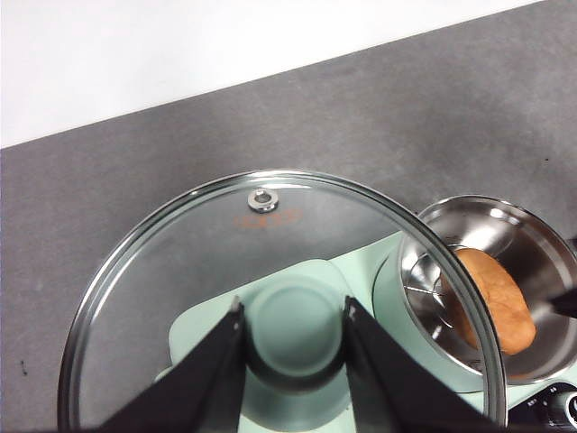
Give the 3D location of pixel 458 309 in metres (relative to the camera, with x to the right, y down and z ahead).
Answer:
(0.133, 0.076, 0.335)

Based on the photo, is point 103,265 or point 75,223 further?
point 75,223

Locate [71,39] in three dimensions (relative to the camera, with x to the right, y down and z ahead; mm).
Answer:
(-238, -189, 438)

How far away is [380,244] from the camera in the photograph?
0.428m

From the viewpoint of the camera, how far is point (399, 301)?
0.328 meters

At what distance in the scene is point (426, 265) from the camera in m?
0.348

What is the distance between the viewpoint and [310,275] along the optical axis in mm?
252

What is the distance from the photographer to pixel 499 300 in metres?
0.327

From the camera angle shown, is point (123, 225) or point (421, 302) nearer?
point (421, 302)

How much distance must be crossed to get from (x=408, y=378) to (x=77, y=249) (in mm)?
468

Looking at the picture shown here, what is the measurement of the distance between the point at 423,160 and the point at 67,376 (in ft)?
1.657

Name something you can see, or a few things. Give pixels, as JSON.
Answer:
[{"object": "potato", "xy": [491, 299]}]

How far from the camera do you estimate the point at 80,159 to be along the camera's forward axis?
1.705 feet

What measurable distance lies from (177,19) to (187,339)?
0.361 meters

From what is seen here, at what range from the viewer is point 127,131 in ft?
1.792

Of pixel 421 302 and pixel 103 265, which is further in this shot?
pixel 421 302

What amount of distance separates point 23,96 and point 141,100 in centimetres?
13.3

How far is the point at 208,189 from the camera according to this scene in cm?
17.3
